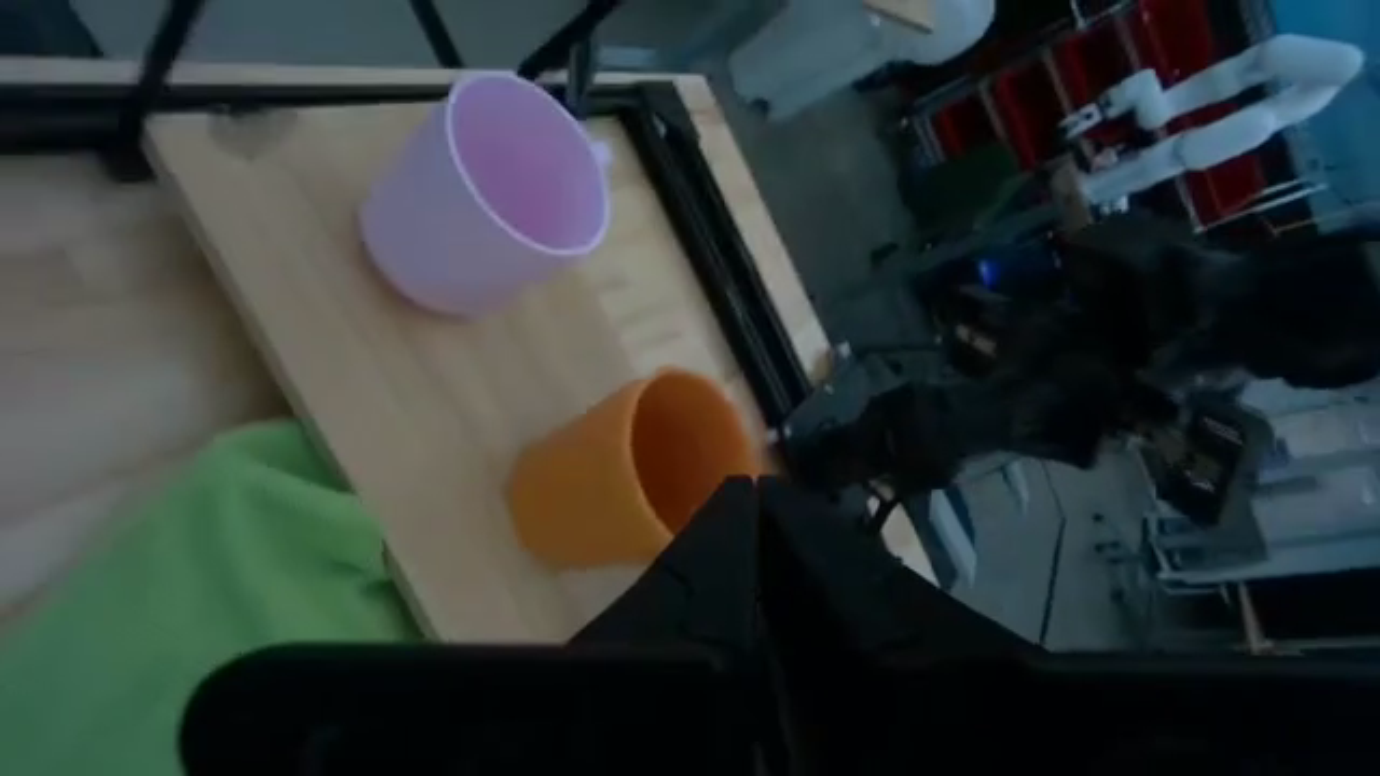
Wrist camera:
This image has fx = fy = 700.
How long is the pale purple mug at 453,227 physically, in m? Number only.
0.114
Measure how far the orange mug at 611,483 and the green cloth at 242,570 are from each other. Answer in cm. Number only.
14.0
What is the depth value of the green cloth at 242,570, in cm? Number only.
25.7
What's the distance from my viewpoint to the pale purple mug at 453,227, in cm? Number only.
28.7
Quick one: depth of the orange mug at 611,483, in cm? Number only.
29.2
